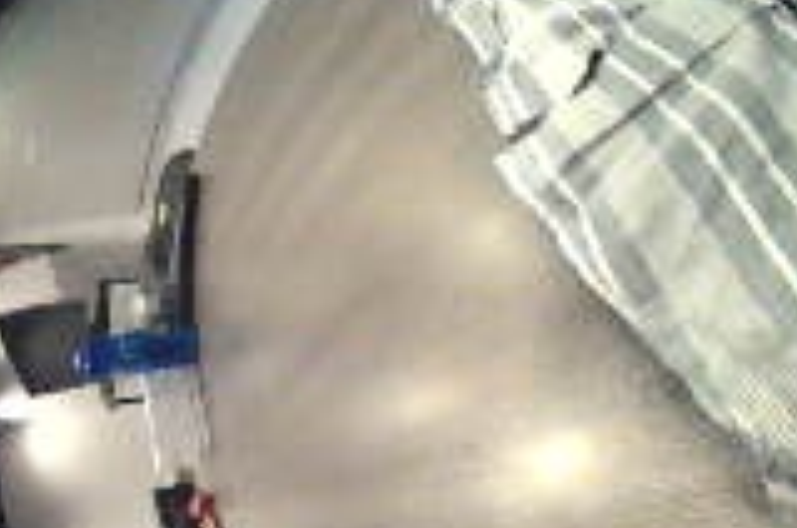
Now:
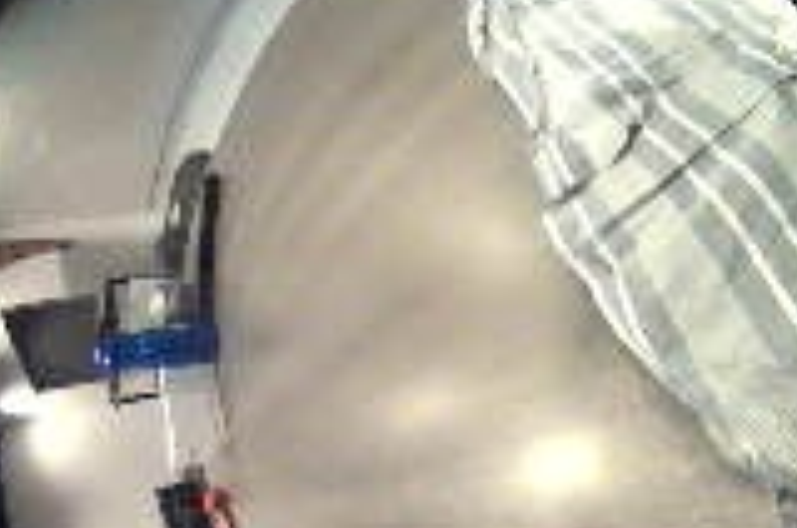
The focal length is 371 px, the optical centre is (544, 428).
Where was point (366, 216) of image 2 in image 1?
[336, 201]
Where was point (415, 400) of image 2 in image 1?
[387, 390]
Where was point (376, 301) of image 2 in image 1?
[346, 288]
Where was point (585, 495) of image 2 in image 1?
[566, 486]
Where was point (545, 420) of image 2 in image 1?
[520, 405]
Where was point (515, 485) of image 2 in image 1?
[491, 478]
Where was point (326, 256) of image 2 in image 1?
[298, 246]
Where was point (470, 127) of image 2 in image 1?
[438, 99]
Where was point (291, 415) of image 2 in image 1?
[270, 414]
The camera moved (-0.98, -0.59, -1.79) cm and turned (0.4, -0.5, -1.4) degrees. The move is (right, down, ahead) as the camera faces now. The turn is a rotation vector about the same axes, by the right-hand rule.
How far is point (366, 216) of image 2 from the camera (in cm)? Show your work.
In image 1: (336, 201)
Lens distortion: too large to triangulate
Estimated depth ≈ 24.2 cm
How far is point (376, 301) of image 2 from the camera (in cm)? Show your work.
In image 1: (346, 288)
Lens distortion: too large to triangulate
Estimated depth ≈ 24.7 cm
